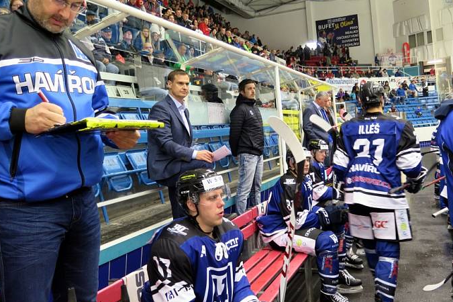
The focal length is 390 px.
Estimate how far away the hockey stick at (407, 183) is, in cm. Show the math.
Endpoints: (389, 193), (439, 163)
True size: about 41.2 cm
Apparent size = sqrt((439 - 389)^2 + (193 - 163)^2) = 58 px
Distance from the camera = focal length * true size / apparent size = 390 * 41.2 / 58 = 277.0 cm
